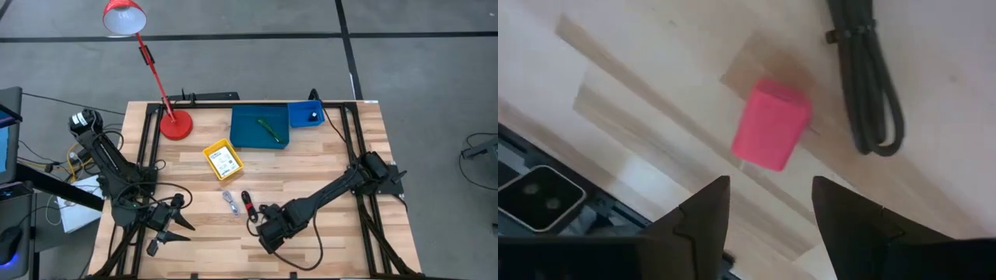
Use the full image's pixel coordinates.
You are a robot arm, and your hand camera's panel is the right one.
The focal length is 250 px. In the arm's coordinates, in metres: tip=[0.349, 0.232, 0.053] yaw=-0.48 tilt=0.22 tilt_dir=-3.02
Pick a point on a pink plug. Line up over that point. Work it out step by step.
Pink plug: at (771, 124)
Spot straight below the gripper: (778, 151)
Error right in the picture ≈ -0.005 m
Error up in the picture ≈ 0.016 m
Picture right, in the arm's axes = (cos(yaw), sin(yaw)) = (cos(-0.48), sin(-0.48)) = (0.887, -0.462)
Picture up, in the arm's axes = (-sin(yaw), cos(yaw)) = (0.462, 0.887)
Move = error right * picture right + error up * picture up = -0.005 * (0.887, -0.462) + 0.016 * (0.462, 0.887) = (0.003, 0.017) m
Target = tip + move = (0.349, 0.232) + (0.003, 0.017) = (0.352, 0.249) m
Length of the move = sqrt(0.003^2 + 0.017^2) = 0.017 m
Lined up already (within 0.02 m)? 0.017 < 0.02, so yes
